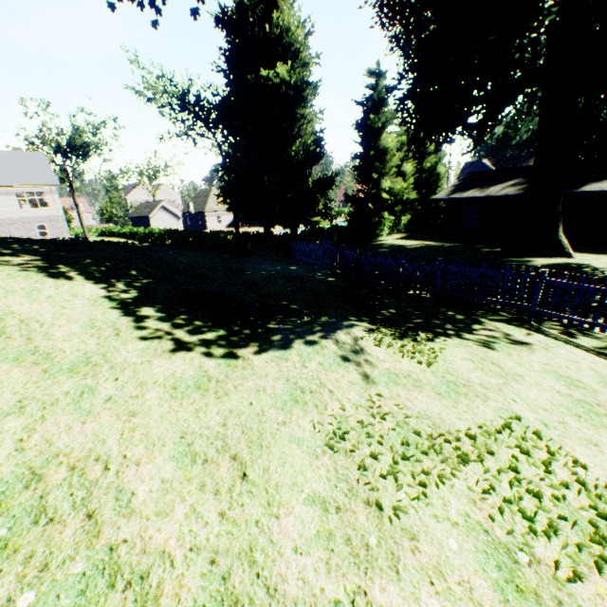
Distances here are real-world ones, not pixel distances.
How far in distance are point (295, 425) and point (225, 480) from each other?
100 centimetres

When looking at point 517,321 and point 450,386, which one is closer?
point 450,386

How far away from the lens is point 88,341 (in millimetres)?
5273

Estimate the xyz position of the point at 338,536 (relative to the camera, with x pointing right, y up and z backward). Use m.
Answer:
(0.29, -1.94, -2.54)

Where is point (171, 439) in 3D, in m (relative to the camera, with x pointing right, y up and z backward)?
(-1.46, -1.51, -3.36)

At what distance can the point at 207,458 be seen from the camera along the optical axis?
315cm

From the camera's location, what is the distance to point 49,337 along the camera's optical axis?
207 inches

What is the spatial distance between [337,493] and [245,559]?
96 centimetres

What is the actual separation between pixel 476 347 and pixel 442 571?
4.57 metres

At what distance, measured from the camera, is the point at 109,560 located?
2258 millimetres

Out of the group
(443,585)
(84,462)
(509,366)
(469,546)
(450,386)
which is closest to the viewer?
(443,585)

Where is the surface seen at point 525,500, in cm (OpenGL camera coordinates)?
(218, -193, -297)

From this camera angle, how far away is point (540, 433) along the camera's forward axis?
147 inches

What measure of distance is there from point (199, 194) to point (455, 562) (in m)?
69.9

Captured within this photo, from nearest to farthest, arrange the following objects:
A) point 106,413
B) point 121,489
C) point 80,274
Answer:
point 121,489 → point 106,413 → point 80,274

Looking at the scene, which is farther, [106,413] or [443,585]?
[106,413]

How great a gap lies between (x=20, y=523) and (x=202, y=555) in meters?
1.52

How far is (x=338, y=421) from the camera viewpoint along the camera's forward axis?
3.71 meters

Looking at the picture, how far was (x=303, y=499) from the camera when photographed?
112 inches

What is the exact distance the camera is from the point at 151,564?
226cm

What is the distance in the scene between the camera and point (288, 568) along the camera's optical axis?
2.31m

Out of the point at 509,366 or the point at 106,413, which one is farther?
the point at 509,366

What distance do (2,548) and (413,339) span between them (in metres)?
6.07
